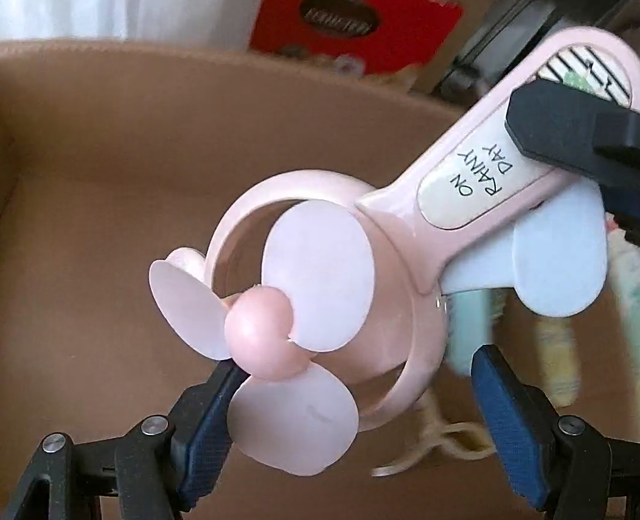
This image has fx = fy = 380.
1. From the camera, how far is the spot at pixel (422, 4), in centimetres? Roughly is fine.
42 cm.
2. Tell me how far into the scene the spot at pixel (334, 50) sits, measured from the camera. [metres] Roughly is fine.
0.50 m.
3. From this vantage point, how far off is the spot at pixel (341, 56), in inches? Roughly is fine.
20 in.
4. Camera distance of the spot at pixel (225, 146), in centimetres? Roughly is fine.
21 cm.
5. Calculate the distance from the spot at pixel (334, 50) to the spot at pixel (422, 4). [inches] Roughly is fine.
6 in.
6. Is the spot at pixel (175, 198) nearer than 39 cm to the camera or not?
Yep.
